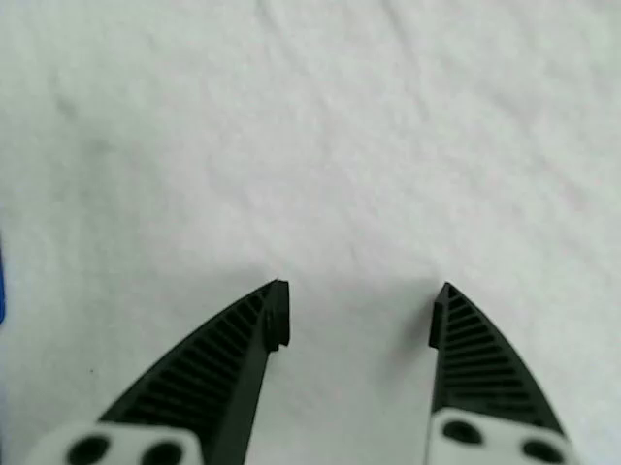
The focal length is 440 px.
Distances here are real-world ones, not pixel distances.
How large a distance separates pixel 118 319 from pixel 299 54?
0.124 meters

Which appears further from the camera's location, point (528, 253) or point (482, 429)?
point (528, 253)

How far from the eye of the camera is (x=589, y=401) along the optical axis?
136 millimetres

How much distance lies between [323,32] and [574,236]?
0.112 m

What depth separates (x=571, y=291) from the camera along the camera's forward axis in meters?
0.141

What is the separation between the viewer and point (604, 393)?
0.445ft

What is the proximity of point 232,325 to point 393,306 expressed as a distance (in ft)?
0.212

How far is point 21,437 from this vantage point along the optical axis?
17.5 cm

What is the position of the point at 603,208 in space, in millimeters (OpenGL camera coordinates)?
(93, 8, -139)

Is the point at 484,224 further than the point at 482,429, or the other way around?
the point at 484,224

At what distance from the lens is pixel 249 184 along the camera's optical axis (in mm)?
165

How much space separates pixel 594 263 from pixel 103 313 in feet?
0.586

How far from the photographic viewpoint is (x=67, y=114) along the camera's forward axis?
18.6cm

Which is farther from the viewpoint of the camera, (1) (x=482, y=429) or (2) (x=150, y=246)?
(2) (x=150, y=246)

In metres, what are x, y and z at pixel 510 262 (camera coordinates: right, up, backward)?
(0.067, -0.010, -0.146)

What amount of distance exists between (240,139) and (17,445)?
151 mm

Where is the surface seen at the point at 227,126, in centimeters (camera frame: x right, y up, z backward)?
(-3.2, 4.1, -16.9)

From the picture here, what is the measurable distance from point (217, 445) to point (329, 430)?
0.272 ft

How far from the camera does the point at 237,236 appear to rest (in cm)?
16.5

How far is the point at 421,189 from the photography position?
0.153 meters

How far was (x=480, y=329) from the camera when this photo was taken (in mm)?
106
